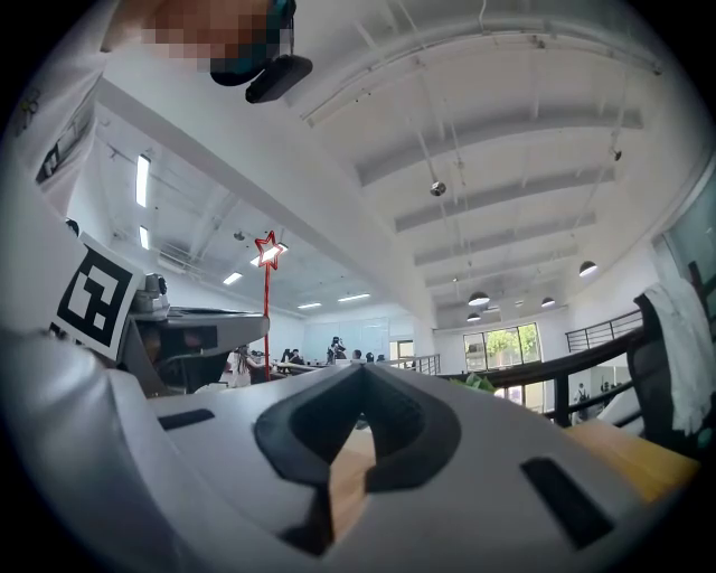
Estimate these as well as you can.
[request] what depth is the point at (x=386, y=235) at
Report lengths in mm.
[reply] 3042
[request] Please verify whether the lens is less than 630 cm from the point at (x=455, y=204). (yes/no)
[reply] Yes
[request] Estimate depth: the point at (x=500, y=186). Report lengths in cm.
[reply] 224.0
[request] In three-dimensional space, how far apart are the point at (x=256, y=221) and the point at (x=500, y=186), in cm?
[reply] 481.5
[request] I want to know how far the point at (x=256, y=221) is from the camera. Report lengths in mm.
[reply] 3166
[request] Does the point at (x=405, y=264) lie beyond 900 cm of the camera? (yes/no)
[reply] No
